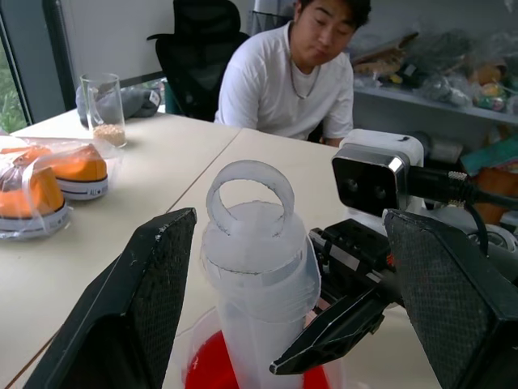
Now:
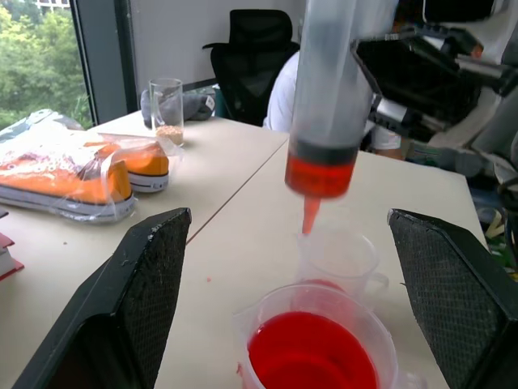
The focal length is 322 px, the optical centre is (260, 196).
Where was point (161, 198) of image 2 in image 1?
[101, 206]
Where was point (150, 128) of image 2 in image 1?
[87, 128]
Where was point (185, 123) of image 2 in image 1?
[127, 121]
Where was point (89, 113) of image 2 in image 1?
[21, 112]
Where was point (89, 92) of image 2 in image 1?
[19, 89]
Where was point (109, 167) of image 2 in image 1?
[32, 175]
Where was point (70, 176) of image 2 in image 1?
out of view
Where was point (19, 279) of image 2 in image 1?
out of view
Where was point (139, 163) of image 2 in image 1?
[71, 168]
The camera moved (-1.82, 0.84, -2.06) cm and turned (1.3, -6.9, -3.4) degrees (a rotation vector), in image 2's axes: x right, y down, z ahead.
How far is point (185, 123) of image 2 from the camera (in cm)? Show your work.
In image 1: (127, 121)
Lens distortion: small
Without the rotation = (127, 121) rotated by (-1.3, 6.9, 3.4) degrees = (175, 125)
Parallax in x = 175 - 185 = -10 px
Pixels from centre = 175 - 260 = -85 px
Depth = (focal length · move right - pixels from centre · move ahead) / parallax = (322 · (-1.82) - (-85) · (-2.06)) / (-10) = (-586.04 - 175.1) / (-10) = -761.14 / (-10) = 76.1 cm
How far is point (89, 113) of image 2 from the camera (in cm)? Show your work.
In image 1: (21, 112)
Lens distortion: small
Without the rotation = (21, 112) rotated by (-1.3, 6.9, 3.4) degrees = (82, 114)
Parallax in x = 82 - 89 = -7 px, too small to triangulate
Estimated depth ≈ 111.6 cm
